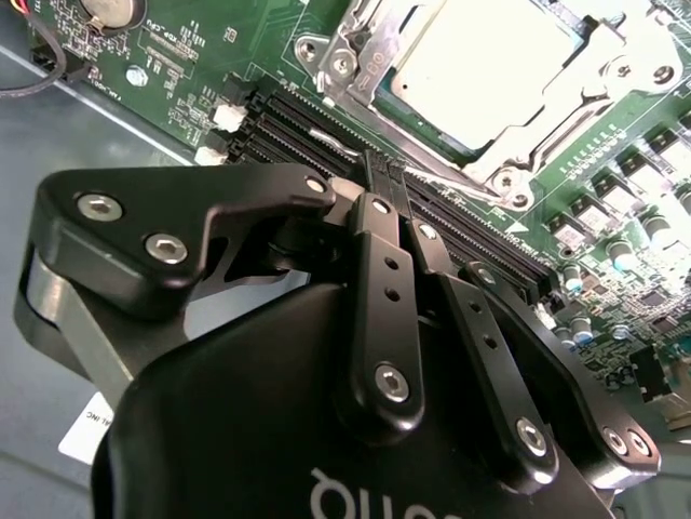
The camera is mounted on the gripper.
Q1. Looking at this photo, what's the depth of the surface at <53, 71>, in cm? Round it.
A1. That's 15 cm.

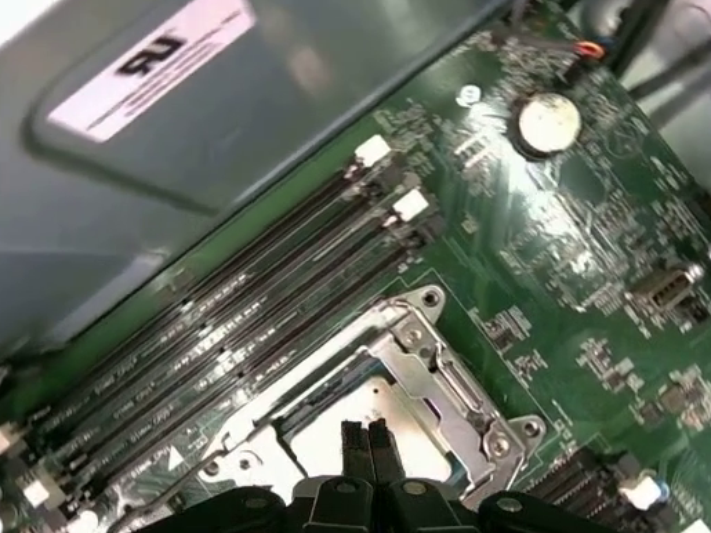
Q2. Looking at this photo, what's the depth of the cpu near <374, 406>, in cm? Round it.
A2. That's 18 cm.

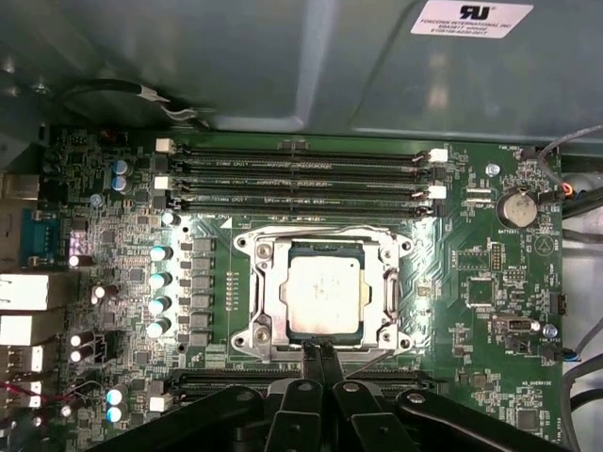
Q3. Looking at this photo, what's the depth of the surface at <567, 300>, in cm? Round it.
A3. That's 24 cm.

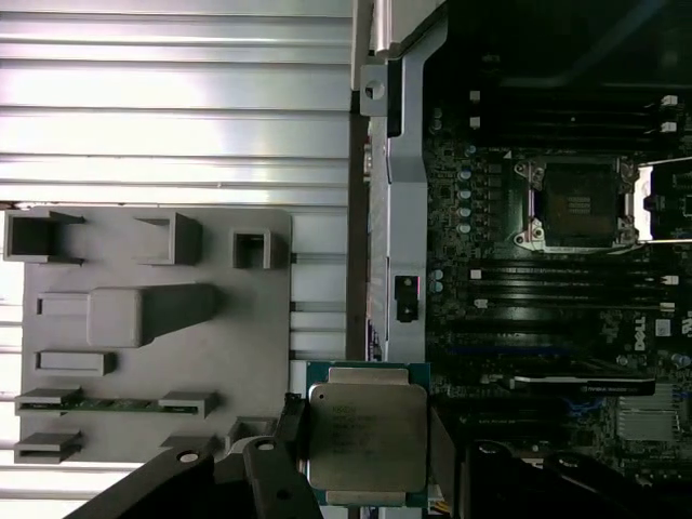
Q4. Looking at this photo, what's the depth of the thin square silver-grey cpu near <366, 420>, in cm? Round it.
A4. That's 15 cm.

